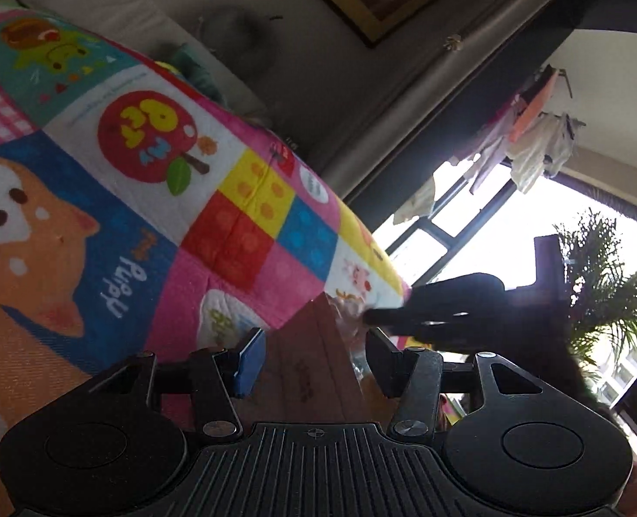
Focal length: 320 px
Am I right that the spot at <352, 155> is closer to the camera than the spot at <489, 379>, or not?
no
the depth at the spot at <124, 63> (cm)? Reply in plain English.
From where the picture was taken, the spot at <124, 63> is about 30.0 cm away.
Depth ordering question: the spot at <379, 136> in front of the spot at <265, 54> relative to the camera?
yes
